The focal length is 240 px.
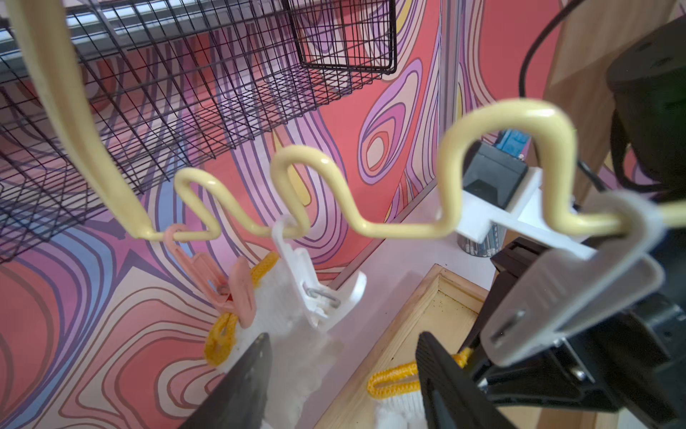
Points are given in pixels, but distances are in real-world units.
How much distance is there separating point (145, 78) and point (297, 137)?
190 millimetres

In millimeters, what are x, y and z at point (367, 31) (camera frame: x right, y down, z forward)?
(38, -279, 399)

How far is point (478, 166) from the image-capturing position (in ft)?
0.436

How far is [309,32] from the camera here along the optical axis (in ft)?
1.017

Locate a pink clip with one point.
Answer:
(230, 286)

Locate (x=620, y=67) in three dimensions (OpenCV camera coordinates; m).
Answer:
(0.149, -0.073, 0.130)

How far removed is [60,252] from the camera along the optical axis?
0.791 feet

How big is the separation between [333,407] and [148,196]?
329mm

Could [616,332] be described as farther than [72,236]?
No

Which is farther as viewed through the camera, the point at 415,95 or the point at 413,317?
the point at 415,95

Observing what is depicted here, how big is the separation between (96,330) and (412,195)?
0.630 meters

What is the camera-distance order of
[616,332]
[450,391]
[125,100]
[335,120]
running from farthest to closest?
1. [335,120]
2. [125,100]
3. [616,332]
4. [450,391]

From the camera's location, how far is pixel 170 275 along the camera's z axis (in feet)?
1.034

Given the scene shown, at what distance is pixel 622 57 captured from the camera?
0.433ft

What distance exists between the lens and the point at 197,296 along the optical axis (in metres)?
0.346

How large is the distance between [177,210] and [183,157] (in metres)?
0.062

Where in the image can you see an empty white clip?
(319, 294)

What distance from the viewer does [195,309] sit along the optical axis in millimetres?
349

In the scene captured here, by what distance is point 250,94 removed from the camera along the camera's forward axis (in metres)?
0.317
